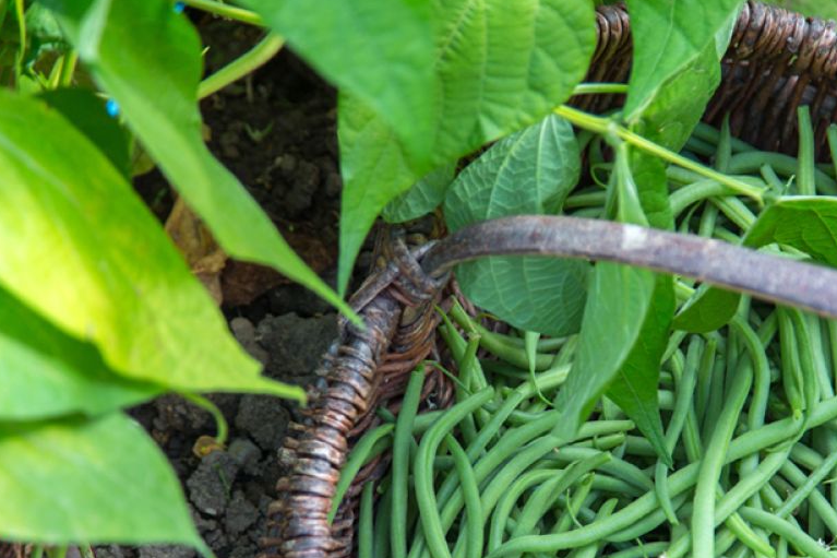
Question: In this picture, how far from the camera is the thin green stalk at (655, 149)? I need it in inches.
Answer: 29.5 inches

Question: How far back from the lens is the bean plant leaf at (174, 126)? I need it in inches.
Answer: 24.5 inches

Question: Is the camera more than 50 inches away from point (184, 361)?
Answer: No

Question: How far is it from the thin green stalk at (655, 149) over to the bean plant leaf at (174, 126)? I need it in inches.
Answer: 8.2 inches

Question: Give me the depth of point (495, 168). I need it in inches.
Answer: 31.6 inches

